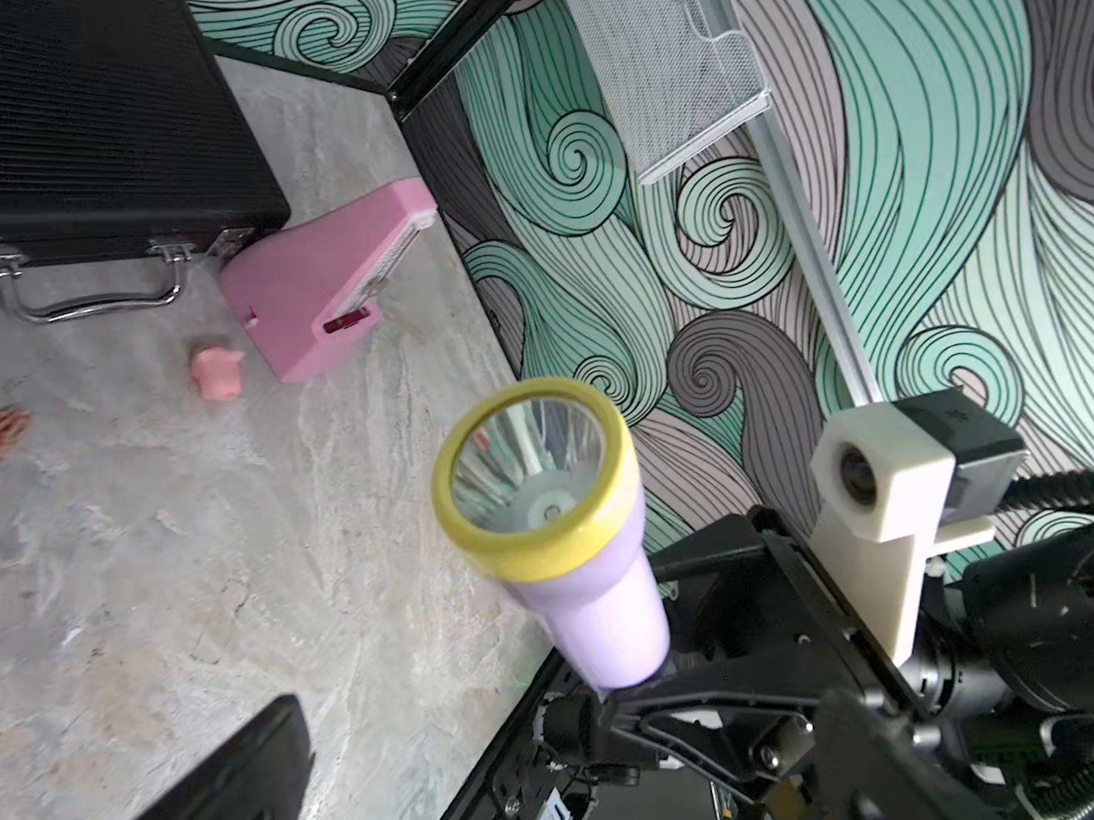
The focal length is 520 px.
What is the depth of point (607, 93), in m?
0.577
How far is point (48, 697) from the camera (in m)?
0.301
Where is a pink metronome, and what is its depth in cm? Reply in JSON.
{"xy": [324, 292], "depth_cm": 42.8}
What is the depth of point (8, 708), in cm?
28.7
